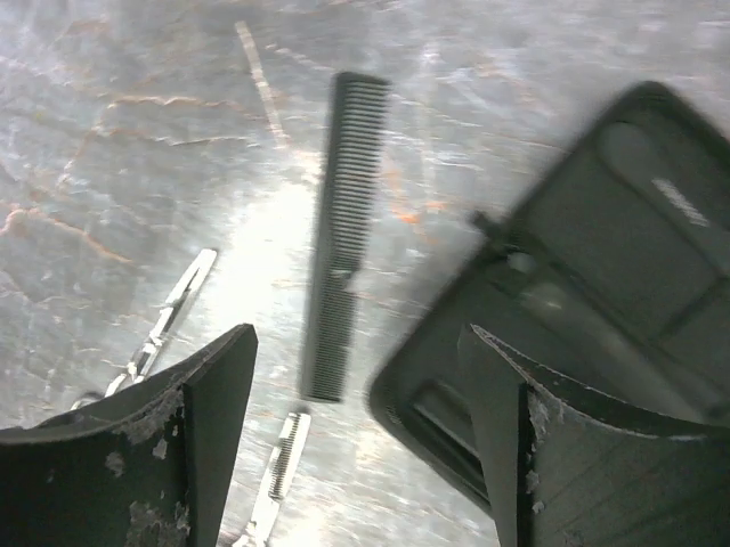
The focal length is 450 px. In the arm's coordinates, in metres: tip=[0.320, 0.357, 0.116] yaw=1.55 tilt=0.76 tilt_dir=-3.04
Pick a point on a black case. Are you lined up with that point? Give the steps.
Black case: at (601, 278)
Where the gripper would land if lowered vertically: (380, 290)
Gap right in the image ≈ 0.114 m
Gap up in the image ≈ 0.008 m
Image right, in the arm's axes = (cos(yaw), sin(yaw)) = (cos(1.55), sin(1.55)) = (0.021, 1.000)
Image up, in the arm's axes = (-sin(yaw), cos(yaw)) = (-1.000, 0.021)
Move = gap right × image right + gap up × image up = 0.114 × (0.021, 1.000) + 0.008 × (-1.000, 0.021) = (-0.006, 0.114) m
Target = tip + move = (0.320, 0.357) + (-0.006, 0.114) = (0.314, 0.471) m
Length of the move = √((-0.006)² + 0.114²) = 0.114 m
Lined up (within 0.02 m)? 0.114 ≥ 0.02, so no
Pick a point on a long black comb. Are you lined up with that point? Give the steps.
Long black comb: at (361, 96)
Where the gripper would land if lowered vertically: (380, 290)
Gap right in the image ≈ -0.009 m
Gap up in the image ≈ 0.104 m
Image right, in the arm's axes = (cos(yaw), sin(yaw)) = (cos(1.55), sin(1.55)) = (0.021, 1.000)
Image up, in the arm's axes = (-sin(yaw), cos(yaw)) = (-1.000, 0.021)
Move = gap right × image right + gap up × image up = -0.009 × (0.021, 1.000) + 0.104 × (-1.000, 0.021) = (-0.104, -0.007) m
Target = tip + move = (0.320, 0.357) + (-0.104, -0.007) = (0.216, 0.350) m
Length of the move = √((-0.104)² + (-0.007)²) = 0.104 m
Lined up (within 0.02 m)? 0.104 ≥ 0.02, so no
